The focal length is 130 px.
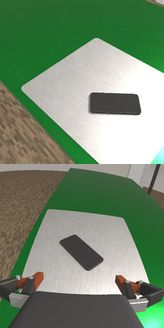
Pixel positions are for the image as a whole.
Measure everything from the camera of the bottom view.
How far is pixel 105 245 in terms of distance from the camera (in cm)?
43.5

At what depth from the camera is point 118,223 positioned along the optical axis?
1.804ft

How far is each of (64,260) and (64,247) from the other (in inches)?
1.84

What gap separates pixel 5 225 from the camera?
1.50 m

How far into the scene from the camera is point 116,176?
4.448ft

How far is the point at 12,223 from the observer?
5.093 ft

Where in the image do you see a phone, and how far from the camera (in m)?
(81,252), 0.388 m

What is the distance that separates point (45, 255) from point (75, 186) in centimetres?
66.2

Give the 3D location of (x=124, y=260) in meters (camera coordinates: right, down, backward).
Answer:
(0.137, 0.047, -0.397)

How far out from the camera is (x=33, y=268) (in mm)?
331

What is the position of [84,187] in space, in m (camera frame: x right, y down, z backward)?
(0.020, -0.428, -0.865)

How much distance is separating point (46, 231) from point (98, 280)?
25.4cm

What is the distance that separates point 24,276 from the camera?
30.7 centimetres

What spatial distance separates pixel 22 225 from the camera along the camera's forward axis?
1.54 m
